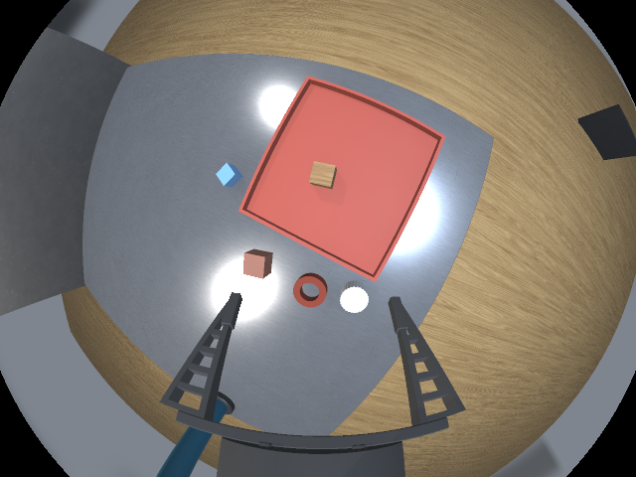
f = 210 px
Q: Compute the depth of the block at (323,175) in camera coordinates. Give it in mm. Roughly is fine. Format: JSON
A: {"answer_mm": 296}
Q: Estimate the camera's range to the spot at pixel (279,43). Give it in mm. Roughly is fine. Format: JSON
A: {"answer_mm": 892}
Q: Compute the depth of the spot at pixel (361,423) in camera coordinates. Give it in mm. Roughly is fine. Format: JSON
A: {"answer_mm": 1131}
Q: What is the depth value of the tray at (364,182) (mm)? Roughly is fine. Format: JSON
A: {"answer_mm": 320}
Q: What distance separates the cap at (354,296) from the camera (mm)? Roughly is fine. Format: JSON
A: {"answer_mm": 317}
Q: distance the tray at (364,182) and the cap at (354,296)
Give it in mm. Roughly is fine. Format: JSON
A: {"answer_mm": 177}
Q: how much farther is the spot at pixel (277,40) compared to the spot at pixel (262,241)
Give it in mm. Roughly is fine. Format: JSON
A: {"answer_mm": 531}
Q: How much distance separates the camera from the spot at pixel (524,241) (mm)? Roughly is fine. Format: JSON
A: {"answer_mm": 831}
